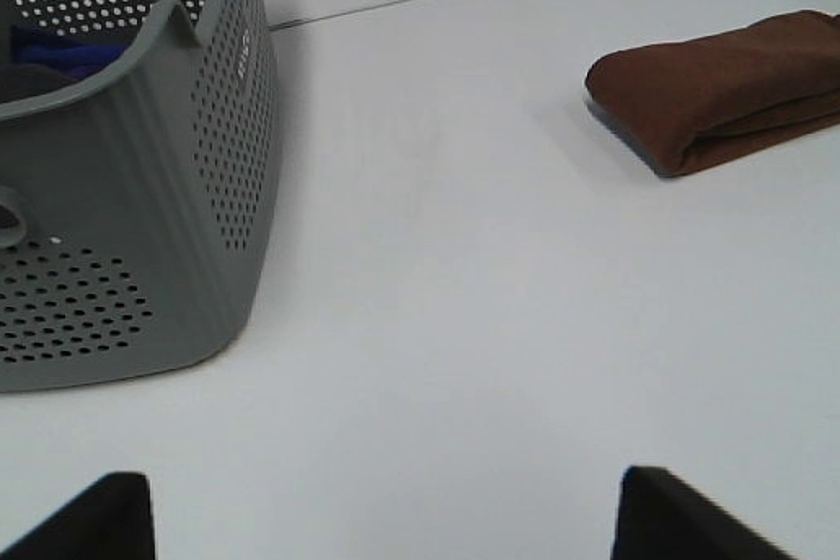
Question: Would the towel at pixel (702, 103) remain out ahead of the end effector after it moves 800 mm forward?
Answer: Nope.

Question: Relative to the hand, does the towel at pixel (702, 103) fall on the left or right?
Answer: I'd say right.

